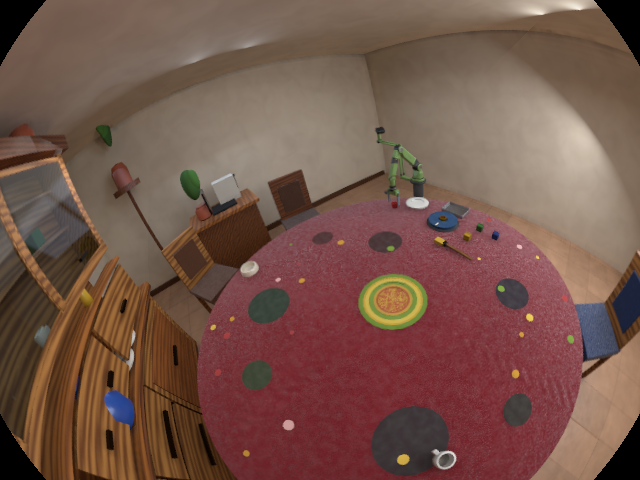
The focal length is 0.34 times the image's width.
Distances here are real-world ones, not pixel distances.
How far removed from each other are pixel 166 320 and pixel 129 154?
7.880 feet

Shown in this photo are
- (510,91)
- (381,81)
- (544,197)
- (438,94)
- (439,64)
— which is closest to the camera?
(510,91)

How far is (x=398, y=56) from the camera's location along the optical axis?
273.1 centimetres

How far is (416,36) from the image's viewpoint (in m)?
2.079

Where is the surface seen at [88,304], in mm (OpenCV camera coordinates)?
(-1437, 400, 769)

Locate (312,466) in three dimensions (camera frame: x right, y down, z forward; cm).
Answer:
(-3.0, 91.3, 54.5)

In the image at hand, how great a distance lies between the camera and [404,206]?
1.934 metres

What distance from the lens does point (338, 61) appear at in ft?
10.210

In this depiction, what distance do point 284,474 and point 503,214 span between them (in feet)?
12.761

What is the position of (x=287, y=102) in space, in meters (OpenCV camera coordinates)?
(-0.530, -2.243, 3.072)

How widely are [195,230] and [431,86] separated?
160.06 inches

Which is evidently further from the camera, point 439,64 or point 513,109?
point 439,64

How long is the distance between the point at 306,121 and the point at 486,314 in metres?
3.653

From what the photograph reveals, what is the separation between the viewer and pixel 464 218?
1.568 metres

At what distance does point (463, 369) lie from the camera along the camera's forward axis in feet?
2.369

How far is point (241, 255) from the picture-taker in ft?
9.015

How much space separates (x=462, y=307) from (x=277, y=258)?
137.9 centimetres

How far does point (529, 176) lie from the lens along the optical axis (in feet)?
6.567

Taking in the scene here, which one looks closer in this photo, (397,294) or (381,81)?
(397,294)

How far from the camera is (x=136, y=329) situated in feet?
3.679

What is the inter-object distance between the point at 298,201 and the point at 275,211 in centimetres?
109.0

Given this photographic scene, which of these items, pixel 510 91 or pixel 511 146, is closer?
pixel 510 91

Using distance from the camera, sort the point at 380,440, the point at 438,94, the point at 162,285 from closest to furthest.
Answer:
the point at 380,440 → the point at 438,94 → the point at 162,285
